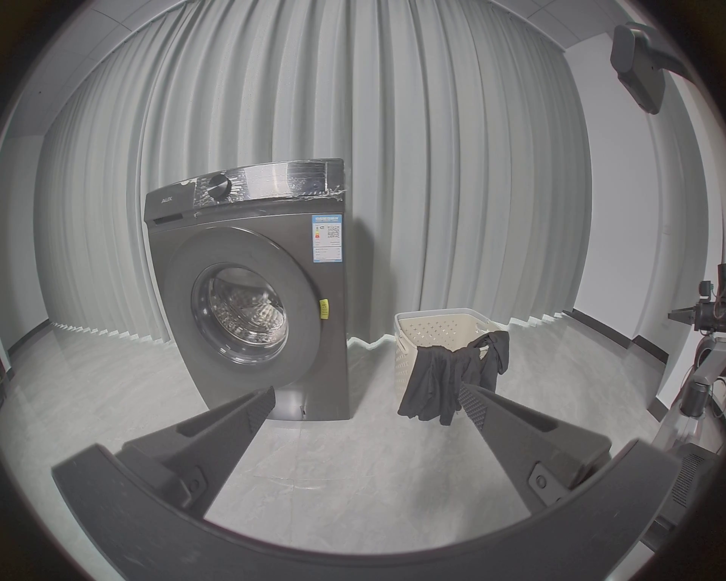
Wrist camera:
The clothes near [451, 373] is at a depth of 53.8 centimeters.
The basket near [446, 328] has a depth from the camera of 82.1 centimeters.
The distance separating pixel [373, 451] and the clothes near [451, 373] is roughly 37.0 centimeters.
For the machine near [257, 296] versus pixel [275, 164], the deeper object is the machine near [257, 296].
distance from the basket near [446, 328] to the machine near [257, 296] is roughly 74.9 centimeters
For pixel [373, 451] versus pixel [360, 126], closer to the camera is pixel [373, 451].
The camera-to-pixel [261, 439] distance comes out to 55.1 centimeters.
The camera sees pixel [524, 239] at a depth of 107.3 centimeters.
